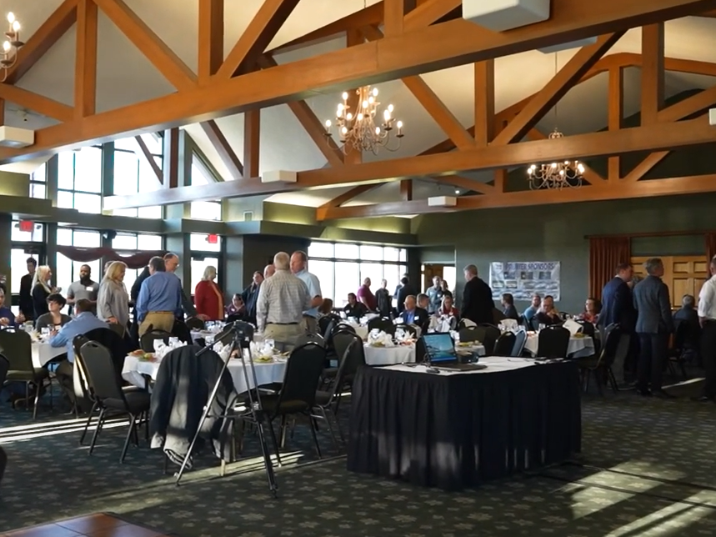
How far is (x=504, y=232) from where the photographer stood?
1884 centimetres

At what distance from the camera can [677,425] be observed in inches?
301

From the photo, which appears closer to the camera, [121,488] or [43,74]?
[121,488]

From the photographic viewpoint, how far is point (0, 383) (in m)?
4.67

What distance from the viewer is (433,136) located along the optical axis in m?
14.9

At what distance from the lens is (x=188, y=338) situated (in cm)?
813

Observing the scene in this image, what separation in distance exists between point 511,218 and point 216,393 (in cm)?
1437

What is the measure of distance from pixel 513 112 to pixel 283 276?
9.10 m

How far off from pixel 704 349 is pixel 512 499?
5115 mm

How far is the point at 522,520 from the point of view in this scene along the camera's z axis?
450cm

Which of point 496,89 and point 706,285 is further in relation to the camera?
point 496,89

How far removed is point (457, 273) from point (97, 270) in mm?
8545

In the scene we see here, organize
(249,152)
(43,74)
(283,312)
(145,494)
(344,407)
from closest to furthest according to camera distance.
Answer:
(145,494)
(283,312)
(344,407)
(43,74)
(249,152)

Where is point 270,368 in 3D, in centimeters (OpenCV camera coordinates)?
(-63, 72, 589)

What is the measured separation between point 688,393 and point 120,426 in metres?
6.73

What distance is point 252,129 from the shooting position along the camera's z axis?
12.2 metres

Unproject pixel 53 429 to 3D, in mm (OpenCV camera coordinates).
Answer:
(-2592, 1375, 6907)

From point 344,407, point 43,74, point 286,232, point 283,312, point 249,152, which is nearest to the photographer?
point 283,312

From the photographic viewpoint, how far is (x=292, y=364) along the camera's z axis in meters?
5.61

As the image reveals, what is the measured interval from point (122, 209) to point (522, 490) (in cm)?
1211

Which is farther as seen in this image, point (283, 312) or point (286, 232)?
point (286, 232)

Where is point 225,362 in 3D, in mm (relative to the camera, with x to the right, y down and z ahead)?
(-826, 585, 5091)

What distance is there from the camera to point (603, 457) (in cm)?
619
